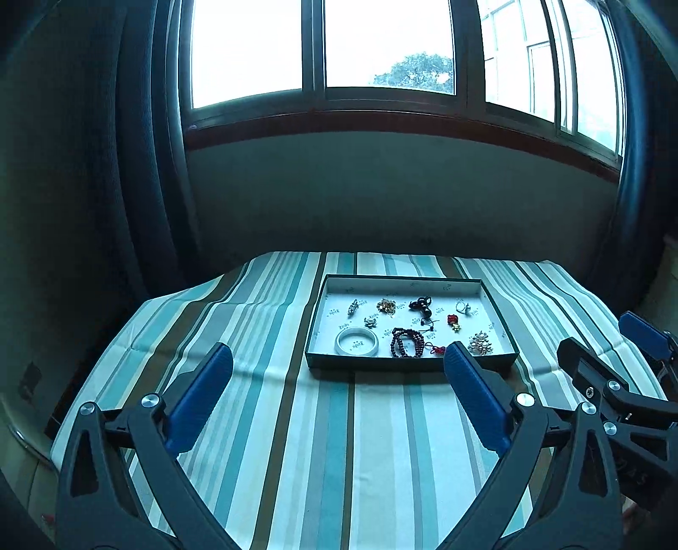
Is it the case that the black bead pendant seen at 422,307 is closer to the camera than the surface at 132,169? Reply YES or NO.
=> YES
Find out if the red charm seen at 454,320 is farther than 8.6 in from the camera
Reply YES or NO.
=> YES
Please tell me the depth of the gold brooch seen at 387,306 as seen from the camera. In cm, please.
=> around 48.2 cm
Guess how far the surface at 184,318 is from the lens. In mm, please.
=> around 461 mm
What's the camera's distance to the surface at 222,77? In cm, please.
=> around 71.9 cm
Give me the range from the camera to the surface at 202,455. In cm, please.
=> around 23.4 cm
